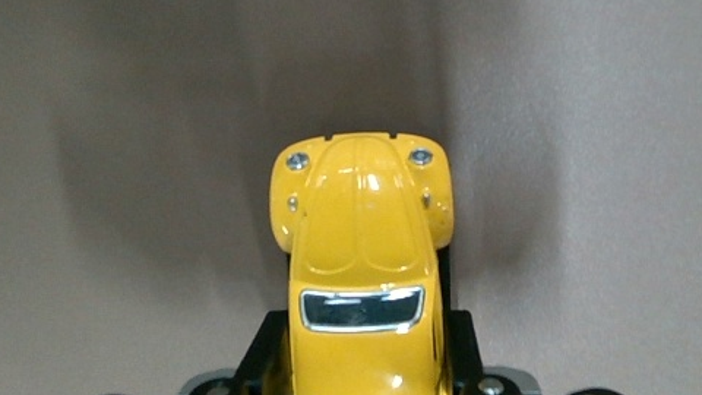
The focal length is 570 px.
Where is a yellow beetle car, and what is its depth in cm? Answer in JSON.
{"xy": [360, 201], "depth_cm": 13.3}
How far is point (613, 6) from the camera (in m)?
0.151
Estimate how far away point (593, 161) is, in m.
0.159
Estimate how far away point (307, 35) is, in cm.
15.3
